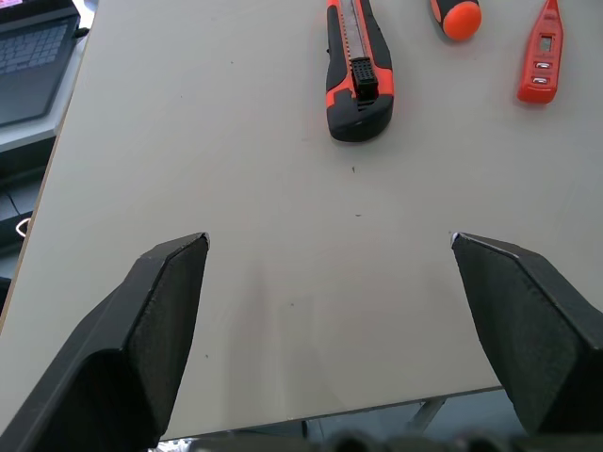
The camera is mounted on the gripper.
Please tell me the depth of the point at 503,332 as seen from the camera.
around 0.079 metres
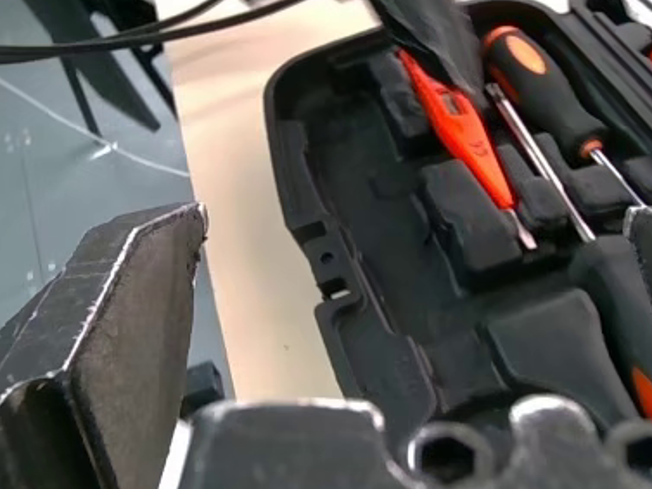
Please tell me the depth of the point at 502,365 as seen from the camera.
around 0.206 metres
